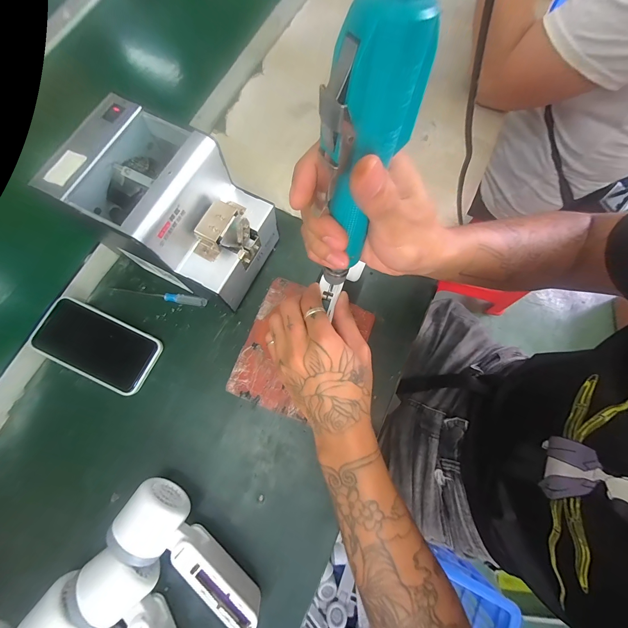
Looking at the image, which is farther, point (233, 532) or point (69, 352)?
point (69, 352)

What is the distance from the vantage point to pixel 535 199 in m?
0.60

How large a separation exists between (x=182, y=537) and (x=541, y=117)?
0.80m

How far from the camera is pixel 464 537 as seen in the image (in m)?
0.43

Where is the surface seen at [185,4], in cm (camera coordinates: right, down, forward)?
(-58.2, -140.6, 133.0)

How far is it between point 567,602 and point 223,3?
2.02 m

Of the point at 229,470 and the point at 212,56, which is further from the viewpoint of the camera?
the point at 212,56

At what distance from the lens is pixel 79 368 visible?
35.2cm

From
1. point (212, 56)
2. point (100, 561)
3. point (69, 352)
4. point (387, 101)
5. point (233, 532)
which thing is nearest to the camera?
point (387, 101)

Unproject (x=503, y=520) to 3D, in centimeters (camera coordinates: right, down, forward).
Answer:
(21.5, 23.4, 33.2)

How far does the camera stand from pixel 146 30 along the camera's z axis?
1507 millimetres

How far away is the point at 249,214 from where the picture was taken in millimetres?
333

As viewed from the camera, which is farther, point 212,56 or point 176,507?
point 212,56

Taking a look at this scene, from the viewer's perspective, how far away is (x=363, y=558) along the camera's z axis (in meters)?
0.24

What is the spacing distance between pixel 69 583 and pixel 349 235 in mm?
407

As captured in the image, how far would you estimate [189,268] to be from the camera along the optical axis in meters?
0.31

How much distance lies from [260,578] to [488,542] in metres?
0.31

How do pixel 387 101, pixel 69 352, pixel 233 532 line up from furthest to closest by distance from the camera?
1. pixel 69 352
2. pixel 233 532
3. pixel 387 101

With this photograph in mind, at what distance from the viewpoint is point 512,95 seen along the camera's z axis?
42.6 cm

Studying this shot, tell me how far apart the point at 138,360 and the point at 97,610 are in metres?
0.23

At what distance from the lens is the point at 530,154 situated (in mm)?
552

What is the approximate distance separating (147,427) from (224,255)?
21.6 cm

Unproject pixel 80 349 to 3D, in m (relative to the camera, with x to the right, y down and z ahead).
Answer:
(-0.282, 0.042, 0.354)
